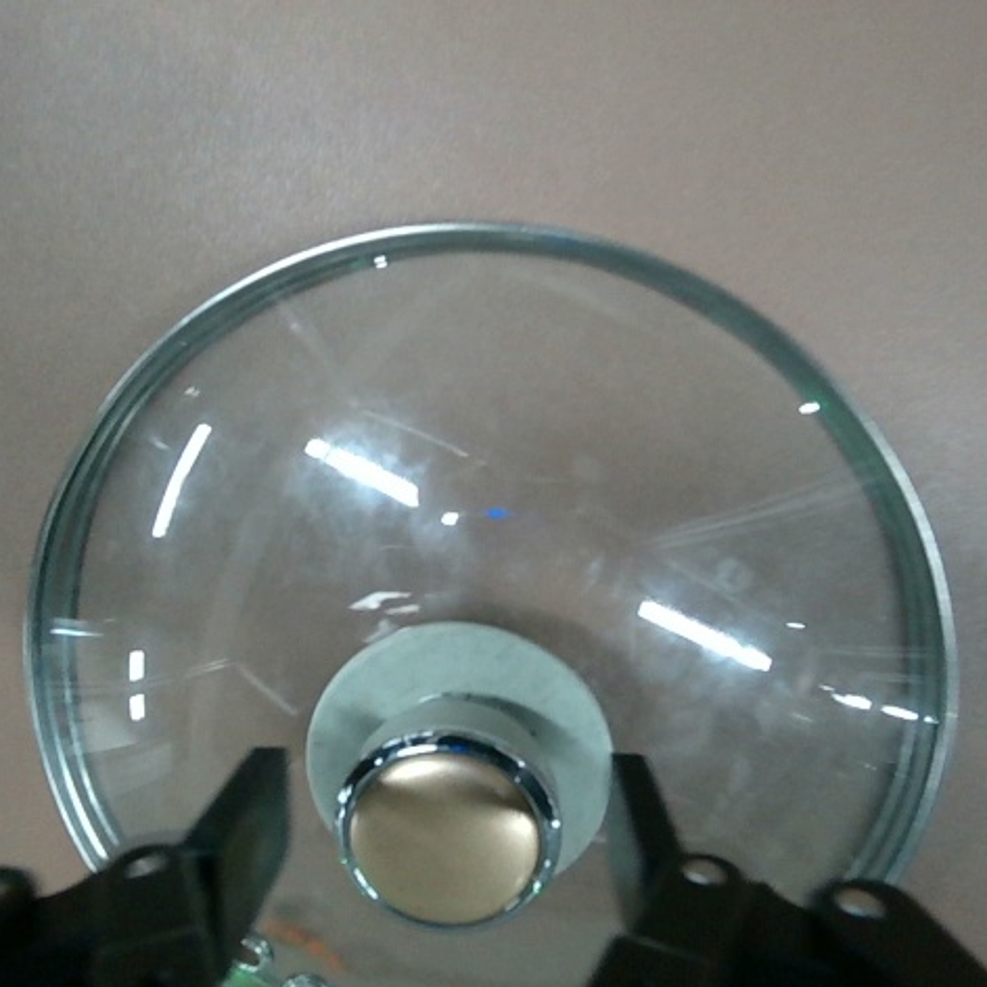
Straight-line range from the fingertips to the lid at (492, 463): 3 in.
